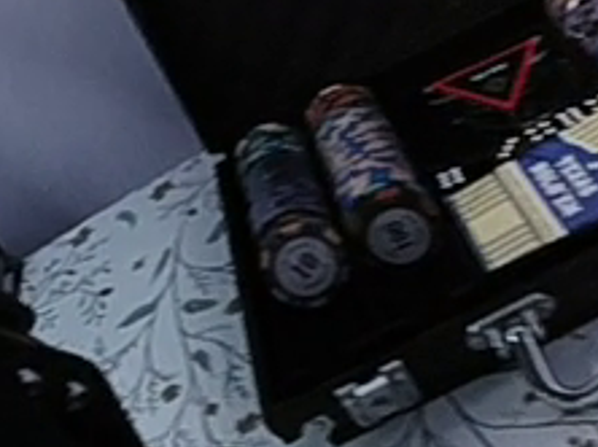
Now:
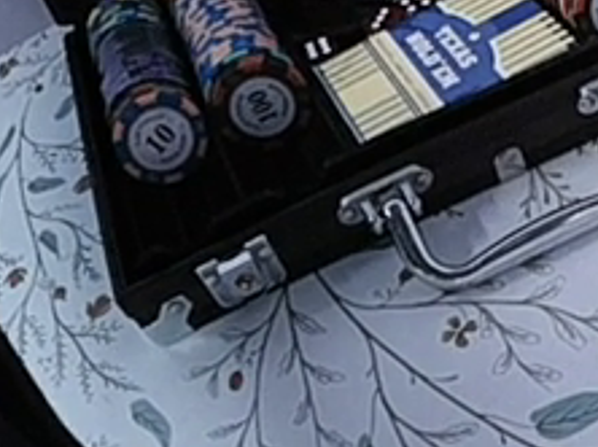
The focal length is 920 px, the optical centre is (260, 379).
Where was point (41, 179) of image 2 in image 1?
[195, 300]
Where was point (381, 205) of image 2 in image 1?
[506, 332]
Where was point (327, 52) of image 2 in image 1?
[459, 182]
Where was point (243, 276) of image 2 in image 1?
[380, 397]
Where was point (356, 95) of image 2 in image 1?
[486, 225]
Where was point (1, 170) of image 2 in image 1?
[157, 291]
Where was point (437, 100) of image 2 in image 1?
[560, 229]
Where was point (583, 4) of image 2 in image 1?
out of view
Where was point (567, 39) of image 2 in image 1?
out of view
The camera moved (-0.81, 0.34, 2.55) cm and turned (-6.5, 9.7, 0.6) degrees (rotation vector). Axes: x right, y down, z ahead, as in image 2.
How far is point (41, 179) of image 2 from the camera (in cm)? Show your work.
Same point in image 1: (195, 300)
Lens distortion: too large to triangulate
Estimated depth ~ 43.6 cm
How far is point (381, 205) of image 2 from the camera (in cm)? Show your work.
Same point in image 1: (506, 332)
Lens distortion: too large to triangulate
Estimated depth ~ 31.1 cm
